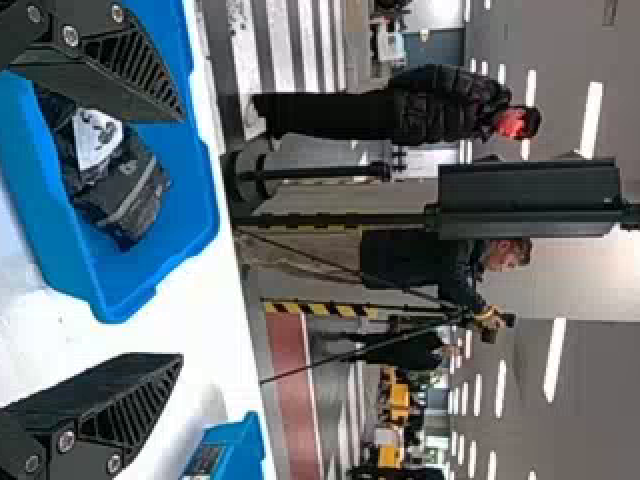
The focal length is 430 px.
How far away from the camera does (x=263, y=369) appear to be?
3.234 meters

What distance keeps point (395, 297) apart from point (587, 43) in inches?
137.48

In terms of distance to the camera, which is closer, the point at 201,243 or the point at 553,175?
the point at 201,243

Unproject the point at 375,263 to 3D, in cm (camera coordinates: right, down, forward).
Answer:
(29.7, 12.3, 231.2)

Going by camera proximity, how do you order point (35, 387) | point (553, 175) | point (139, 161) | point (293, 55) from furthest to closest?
point (293, 55)
point (553, 175)
point (139, 161)
point (35, 387)

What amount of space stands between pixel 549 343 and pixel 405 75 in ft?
13.514

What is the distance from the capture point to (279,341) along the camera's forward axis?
11.656ft

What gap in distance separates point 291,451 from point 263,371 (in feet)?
3.870

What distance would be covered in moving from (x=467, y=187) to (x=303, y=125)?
1442 mm

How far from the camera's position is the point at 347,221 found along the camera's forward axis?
188.5 cm

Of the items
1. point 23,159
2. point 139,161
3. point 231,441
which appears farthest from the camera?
point 231,441

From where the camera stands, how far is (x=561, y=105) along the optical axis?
4922 millimetres

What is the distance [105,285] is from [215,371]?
1.181 ft

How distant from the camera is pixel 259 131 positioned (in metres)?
3.049

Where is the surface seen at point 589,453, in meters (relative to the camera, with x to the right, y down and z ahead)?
(2.519, 1.999, 3.916)

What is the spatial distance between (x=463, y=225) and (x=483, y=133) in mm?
1133

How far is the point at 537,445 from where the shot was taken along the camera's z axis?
5445mm

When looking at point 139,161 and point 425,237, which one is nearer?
point 139,161

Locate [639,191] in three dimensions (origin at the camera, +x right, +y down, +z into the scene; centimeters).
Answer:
(213.1, -32.8, 277.5)

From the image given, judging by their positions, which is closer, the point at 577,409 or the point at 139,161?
the point at 139,161

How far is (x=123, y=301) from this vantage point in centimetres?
40.0

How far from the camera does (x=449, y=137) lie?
276.7cm

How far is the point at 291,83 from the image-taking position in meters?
3.732
